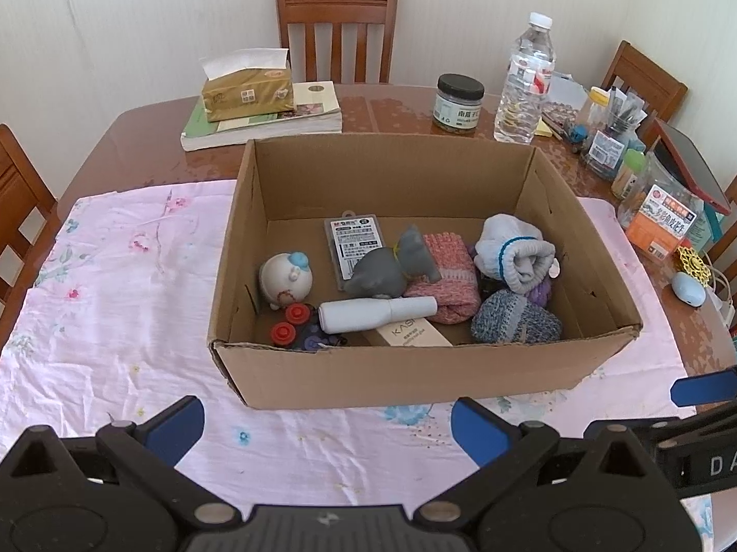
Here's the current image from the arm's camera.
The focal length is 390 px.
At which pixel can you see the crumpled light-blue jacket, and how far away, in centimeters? Not in this picture
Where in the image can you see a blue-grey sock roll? (516, 319)
